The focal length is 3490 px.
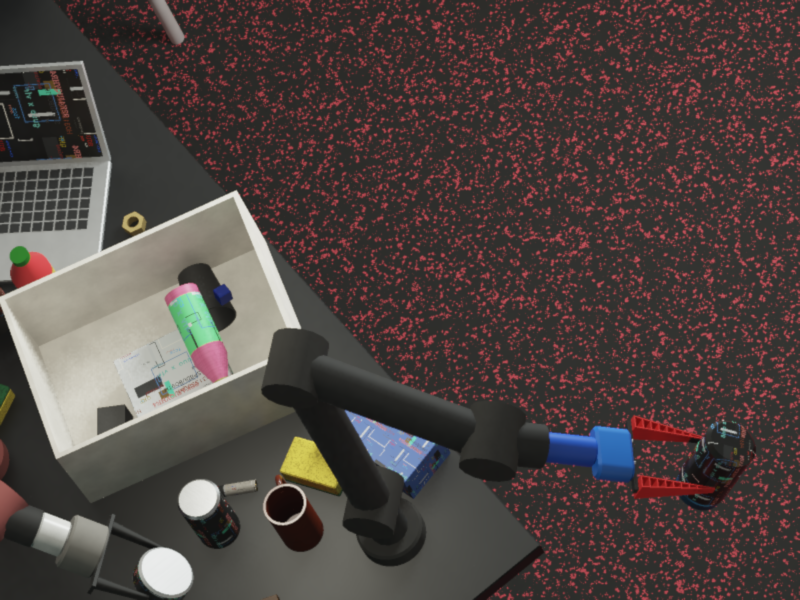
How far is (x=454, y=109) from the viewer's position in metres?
6.596

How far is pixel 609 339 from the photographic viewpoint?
630.7 cm

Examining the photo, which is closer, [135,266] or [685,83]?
[135,266]

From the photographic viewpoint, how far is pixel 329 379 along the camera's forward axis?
15.235 feet

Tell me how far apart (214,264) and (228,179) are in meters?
1.190

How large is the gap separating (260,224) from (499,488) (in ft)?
2.435

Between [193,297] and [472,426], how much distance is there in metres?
0.825

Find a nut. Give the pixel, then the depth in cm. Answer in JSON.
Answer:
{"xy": [132, 219], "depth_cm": 553.9}

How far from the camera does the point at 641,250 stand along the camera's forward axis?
20.906ft

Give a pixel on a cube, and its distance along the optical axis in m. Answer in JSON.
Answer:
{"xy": [223, 294], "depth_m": 5.340}

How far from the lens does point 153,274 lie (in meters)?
5.426

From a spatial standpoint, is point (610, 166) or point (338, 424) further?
point (610, 166)

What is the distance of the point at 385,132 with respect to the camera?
6609 millimetres

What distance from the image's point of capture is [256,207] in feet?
21.654

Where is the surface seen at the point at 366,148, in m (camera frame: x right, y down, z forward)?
(-0.063, -0.287, 6.603)

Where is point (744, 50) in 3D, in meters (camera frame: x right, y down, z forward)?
(0.643, -0.466, 6.510)

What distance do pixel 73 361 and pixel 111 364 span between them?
64 millimetres

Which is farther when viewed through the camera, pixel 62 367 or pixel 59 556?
pixel 62 367

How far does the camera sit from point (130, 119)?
18.484ft
